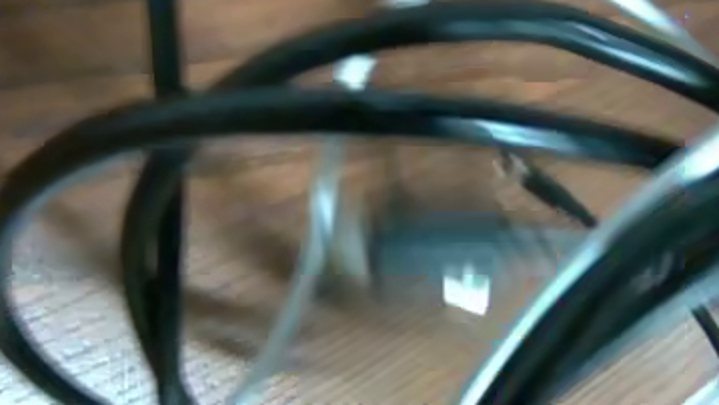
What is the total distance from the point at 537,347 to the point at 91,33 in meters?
0.138

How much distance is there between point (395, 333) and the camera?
221 millimetres

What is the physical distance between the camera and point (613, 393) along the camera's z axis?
293mm

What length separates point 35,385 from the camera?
0.537 ft

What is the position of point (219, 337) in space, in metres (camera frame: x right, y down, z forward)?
(-0.039, 0.039, 0.188)

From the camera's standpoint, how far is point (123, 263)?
0.559 feet

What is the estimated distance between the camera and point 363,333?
0.705ft

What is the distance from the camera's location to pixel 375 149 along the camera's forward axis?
21.2 centimetres

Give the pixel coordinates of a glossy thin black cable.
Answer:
(47,157)

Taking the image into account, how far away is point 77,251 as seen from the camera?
167 millimetres

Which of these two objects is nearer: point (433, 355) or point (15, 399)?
point (15, 399)

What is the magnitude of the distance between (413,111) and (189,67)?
106mm

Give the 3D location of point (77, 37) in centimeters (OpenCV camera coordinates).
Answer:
(-6.6, -3.9, 16.5)

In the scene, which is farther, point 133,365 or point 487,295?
point 487,295

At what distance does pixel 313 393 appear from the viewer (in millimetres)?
206

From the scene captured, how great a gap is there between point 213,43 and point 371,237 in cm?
7.5

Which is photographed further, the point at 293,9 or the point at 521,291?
the point at 521,291
